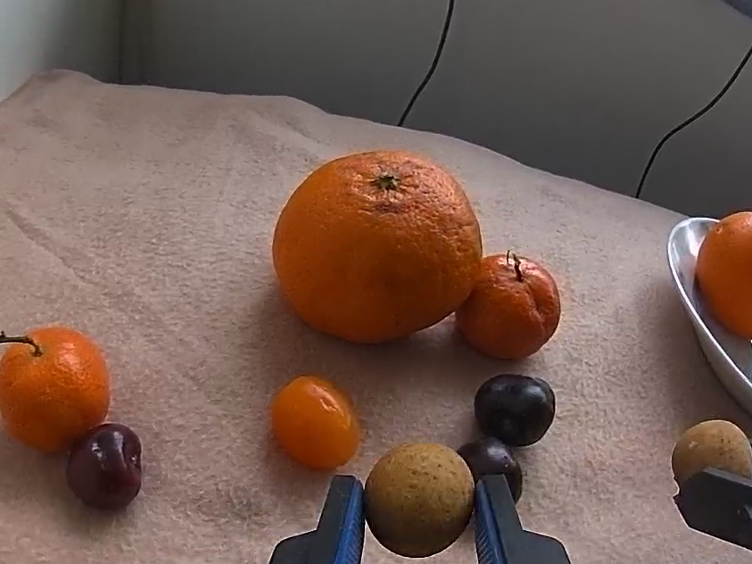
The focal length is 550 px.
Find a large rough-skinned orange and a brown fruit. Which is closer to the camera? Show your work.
Large rough-skinned orange: at (377, 234), depth ≈ 16.7 cm
Brown fruit: at (422, 484), depth ≈ 11.3 cm
Depths: 11.3 < 16.7
Closer to the camera: brown fruit
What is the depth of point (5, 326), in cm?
15.4
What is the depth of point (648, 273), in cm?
28.9
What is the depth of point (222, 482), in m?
0.149
